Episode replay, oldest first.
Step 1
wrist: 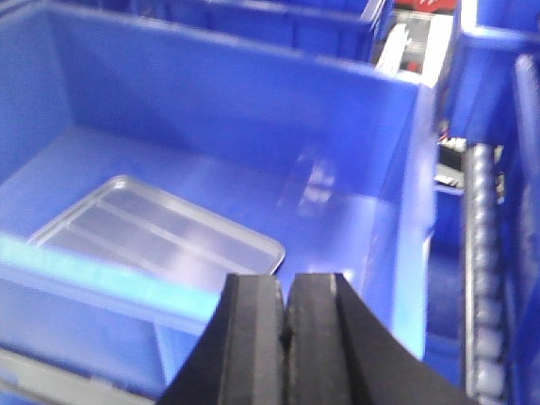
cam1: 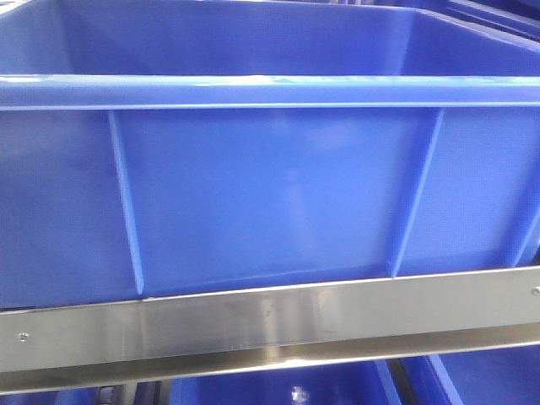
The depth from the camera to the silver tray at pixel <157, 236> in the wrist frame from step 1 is 50.2 centimeters.
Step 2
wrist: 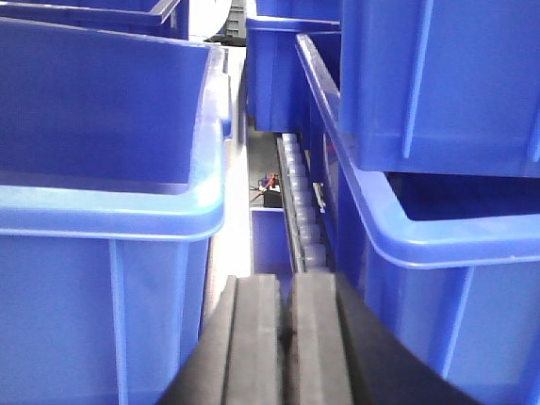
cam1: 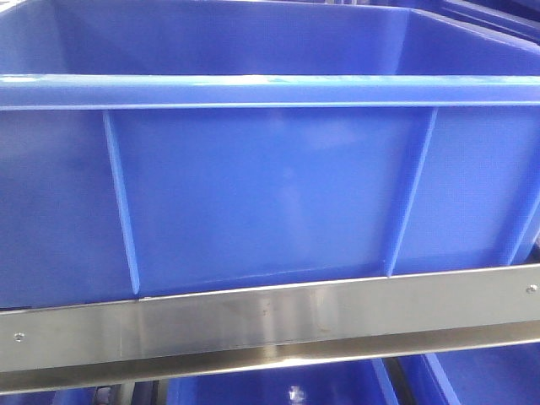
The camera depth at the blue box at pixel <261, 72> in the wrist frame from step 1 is 51.2 centimeters.
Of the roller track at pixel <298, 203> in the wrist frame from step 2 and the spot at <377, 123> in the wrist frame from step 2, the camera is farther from the roller track at pixel <298, 203> in the wrist frame from step 2.
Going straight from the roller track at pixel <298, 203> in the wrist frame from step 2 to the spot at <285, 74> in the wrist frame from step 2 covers 20.8 centimeters.
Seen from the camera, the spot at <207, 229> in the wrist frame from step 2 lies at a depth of 21.0 centimeters.
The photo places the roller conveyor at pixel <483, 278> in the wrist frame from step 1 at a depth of 50.0 centimeters.
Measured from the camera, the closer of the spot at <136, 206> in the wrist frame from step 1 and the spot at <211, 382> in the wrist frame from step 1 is the spot at <211, 382> in the wrist frame from step 1.
